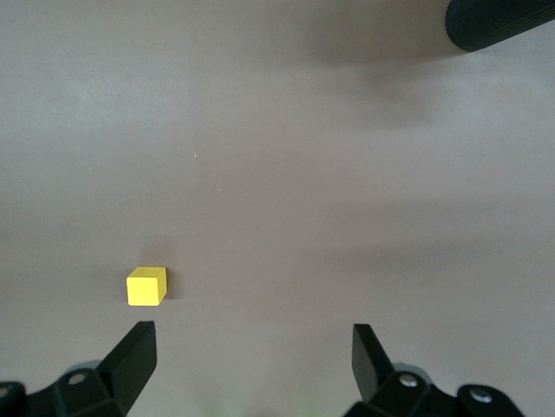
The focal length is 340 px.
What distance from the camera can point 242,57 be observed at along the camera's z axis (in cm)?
51.7

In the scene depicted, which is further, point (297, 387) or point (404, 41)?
point (297, 387)

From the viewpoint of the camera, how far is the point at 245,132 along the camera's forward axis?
540 millimetres

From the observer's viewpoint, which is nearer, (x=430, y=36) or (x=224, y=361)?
(x=430, y=36)

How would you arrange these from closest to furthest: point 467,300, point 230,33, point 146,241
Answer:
point 230,33, point 146,241, point 467,300

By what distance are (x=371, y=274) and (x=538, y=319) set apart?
1.121 feet

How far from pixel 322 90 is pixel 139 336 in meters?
0.479

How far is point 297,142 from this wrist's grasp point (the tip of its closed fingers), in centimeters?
42.0

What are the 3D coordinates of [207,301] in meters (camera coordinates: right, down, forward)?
(-0.129, 0.163, 0.599)

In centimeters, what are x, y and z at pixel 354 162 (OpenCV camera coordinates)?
(12.4, -7.8, 55.7)

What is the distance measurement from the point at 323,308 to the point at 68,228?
0.465m

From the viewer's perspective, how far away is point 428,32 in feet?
1.702

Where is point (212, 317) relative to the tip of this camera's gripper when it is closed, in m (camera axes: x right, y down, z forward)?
(-0.110, 0.135, 0.442)

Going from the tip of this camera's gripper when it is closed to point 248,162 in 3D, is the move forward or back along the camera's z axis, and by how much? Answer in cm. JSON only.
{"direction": "forward", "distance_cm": 38.7}

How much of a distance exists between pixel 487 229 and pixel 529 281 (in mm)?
137

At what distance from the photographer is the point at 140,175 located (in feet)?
1.800

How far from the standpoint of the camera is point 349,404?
2.147 feet

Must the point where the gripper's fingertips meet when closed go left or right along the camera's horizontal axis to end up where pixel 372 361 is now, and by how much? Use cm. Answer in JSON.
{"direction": "right", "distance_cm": 4.3}

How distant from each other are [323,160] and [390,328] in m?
0.340

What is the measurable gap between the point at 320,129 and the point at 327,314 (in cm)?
32.9

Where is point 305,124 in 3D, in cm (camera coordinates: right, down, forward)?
(4.2, -13.7, 54.1)

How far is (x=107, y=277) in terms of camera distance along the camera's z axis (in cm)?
58.3

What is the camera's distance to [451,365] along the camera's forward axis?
64.5cm

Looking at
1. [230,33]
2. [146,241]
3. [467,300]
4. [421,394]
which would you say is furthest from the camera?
[467,300]

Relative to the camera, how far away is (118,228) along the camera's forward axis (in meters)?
0.566

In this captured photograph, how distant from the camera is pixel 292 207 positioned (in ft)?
1.866

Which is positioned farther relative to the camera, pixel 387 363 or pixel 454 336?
pixel 454 336
